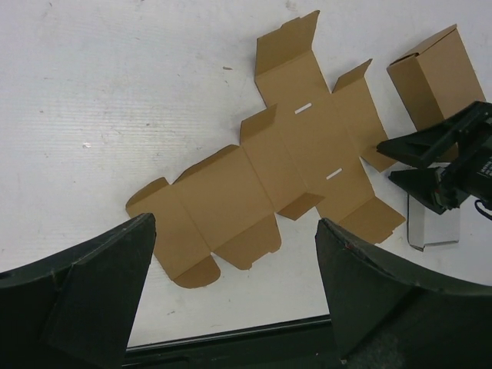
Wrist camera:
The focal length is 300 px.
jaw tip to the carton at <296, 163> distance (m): 0.288
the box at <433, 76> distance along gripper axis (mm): 316
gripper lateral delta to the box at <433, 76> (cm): right by 27.0
